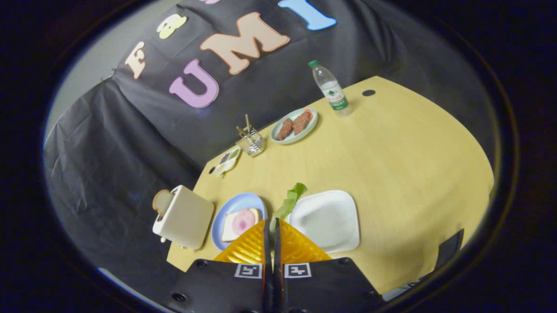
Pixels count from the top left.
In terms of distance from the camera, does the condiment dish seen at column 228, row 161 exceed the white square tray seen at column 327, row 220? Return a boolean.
true

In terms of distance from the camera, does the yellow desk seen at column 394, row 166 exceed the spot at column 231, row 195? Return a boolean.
false

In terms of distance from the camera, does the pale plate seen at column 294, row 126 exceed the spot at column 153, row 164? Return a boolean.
false

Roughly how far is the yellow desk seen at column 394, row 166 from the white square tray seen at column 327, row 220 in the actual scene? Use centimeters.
Looks like 19.1 cm.

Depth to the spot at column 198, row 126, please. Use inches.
Estimated at 36.5 in.

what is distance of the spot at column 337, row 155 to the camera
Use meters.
Around 0.388 m.

